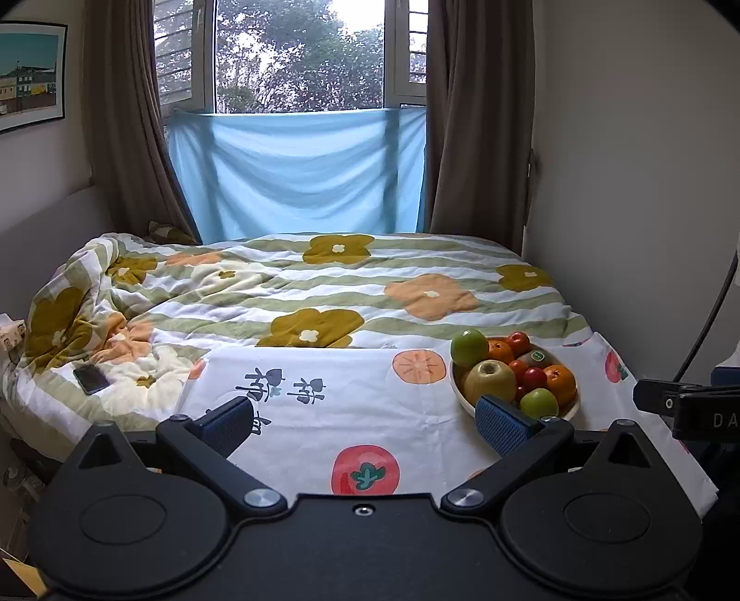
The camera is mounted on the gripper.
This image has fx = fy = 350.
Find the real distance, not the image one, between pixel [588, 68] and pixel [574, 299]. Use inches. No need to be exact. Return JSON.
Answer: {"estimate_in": 37}
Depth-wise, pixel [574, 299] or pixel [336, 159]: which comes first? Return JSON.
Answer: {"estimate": "pixel [574, 299]"}
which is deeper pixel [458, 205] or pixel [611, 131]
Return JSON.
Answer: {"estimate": "pixel [458, 205]"}
